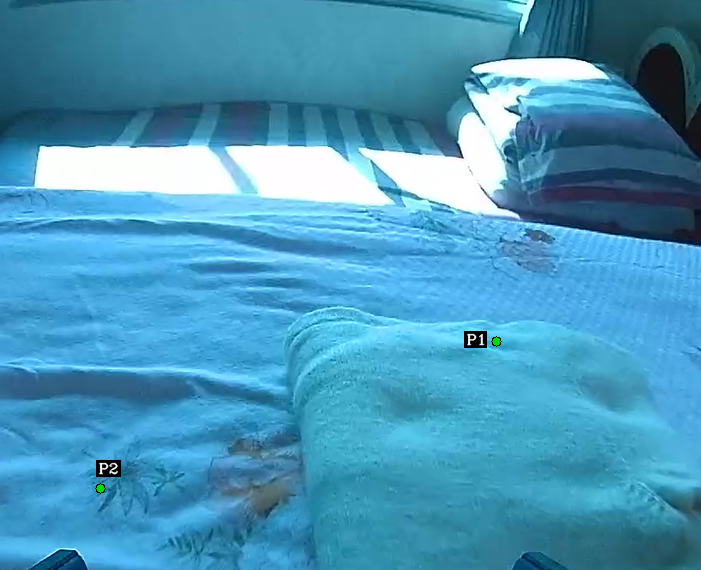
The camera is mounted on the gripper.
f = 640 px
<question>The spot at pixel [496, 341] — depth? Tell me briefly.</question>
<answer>Around 15 inches.</answer>
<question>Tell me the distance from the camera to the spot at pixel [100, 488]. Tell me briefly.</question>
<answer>Its depth is about 11 inches.</answer>
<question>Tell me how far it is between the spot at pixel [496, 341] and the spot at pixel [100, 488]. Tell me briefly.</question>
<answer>roughly 9 inches</answer>
